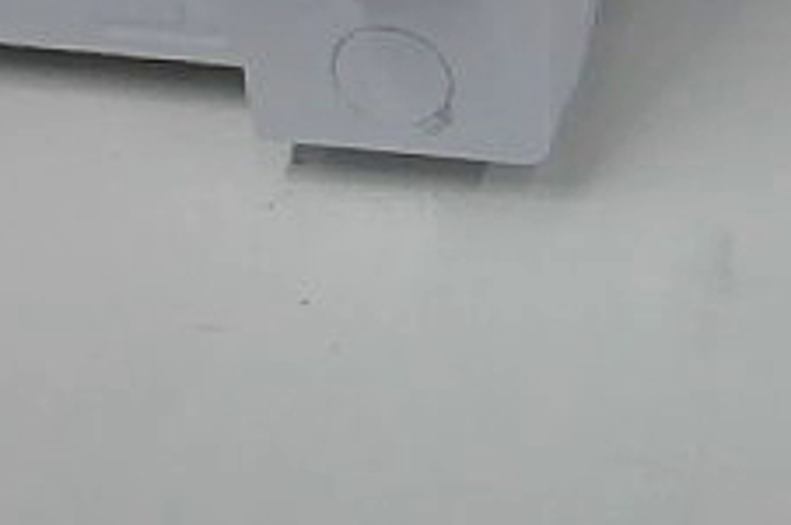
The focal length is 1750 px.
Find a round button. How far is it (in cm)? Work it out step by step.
Pixel: (393, 78)
Opposite edges: (333, 56), (449, 95)
Size in the image = sqrt((449 - 333)^2 + (95 - 56)^2) = 122 px
True size: about 3.5 cm
Depth = focal length * true size / size in the image = 1750 * 3.5 / 122 = 50.2 cm
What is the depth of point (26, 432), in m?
0.461
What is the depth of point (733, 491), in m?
0.443
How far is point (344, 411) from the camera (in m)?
0.466
